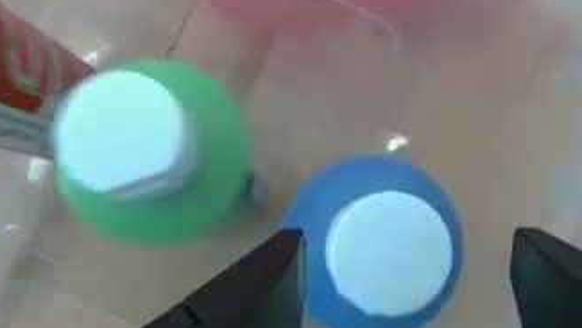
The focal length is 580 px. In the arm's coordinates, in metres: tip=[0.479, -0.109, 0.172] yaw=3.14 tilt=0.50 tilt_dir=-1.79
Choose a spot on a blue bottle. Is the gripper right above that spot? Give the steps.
Blue bottle: pixel (373, 251)
Going straight down, the gripper lands at: (398, 248)
Error right in the picture ≈ -0.005 m
Error up in the picture ≈ -0.001 m
Picture right, in the arm's axes = (cos(yaw), sin(yaw)) = (cos(3.14), sin(3.14)) = (-1.000, 0.002)
Picture up, in the arm's axes = (-sin(yaw), cos(yaw)) = (-0.002, -1.000)
Move = error right × picture right + error up × picture up = -0.005 × (-1.000, 0.002) + (-0.001) × (-0.002, -1.000) = (0.005, 0.001) m
Goal = tip + move = (0.479, -0.109) + (0.005, 0.001) = (0.484, -0.108) m
Length of the move = √(0.005² + 0.001²) = 0.005 m
Lined up (within 0.02 m)? 0.005 < 0.02, so yes
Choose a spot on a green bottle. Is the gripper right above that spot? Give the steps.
Green bottle: pixel (149, 153)
Going straight down, the gripper lands at: (398, 248)
Error right in the picture ≈ -0.053 m
Error up in the picture ≈ 0.020 m
Picture right, in the arm's axes = (cos(yaw), sin(yaw)) = (cos(3.14), sin(3.14)) = (-1.000, 0.002)
Picture up, in the arm's axes = (-sin(yaw), cos(yaw)) = (-0.002, -1.000)
Move = error right × picture right + error up × picture up = -0.053 × (-1.000, 0.002) + 0.020 × (-0.002, -1.000) = (0.053, -0.020) m
Goal = tip + move = (0.479, -0.109) + (0.053, -0.020) = (0.532, -0.129) m
Length of the move = √(0.053² + (-0.020)²) = 0.057 m
Lined up (within 0.02 m)? 0.057 ≥ 0.02, so no
